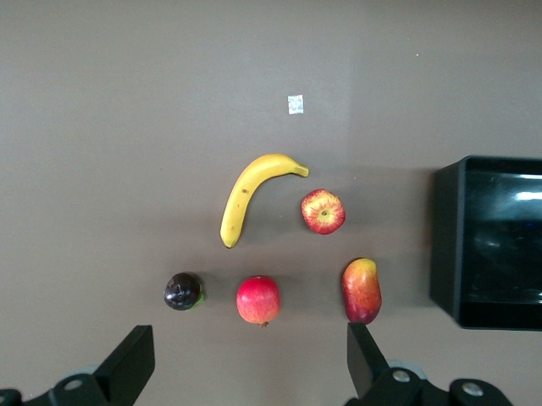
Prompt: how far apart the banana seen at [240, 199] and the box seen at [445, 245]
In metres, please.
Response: 0.337m

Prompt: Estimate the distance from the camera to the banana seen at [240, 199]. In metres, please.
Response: 0.534m

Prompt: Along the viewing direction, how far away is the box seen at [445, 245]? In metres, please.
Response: 0.525m

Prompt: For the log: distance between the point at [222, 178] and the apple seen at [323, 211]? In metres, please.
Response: 0.182m

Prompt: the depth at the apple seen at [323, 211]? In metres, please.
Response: 0.519m

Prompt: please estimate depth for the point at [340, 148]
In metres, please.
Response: 0.561m

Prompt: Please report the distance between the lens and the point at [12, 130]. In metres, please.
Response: 0.543m

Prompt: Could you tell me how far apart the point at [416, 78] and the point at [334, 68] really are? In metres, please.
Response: 0.138m

